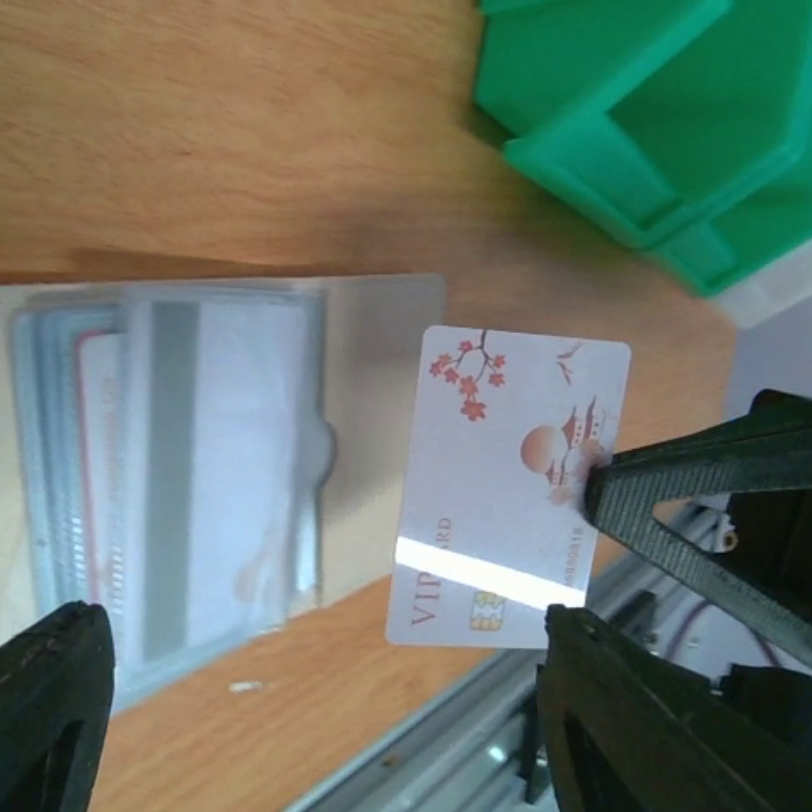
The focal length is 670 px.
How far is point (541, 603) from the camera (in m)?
0.178
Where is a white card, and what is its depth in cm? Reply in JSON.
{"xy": [517, 410], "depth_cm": 16.6}
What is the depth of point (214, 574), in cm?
16.9
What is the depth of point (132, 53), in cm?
14.1
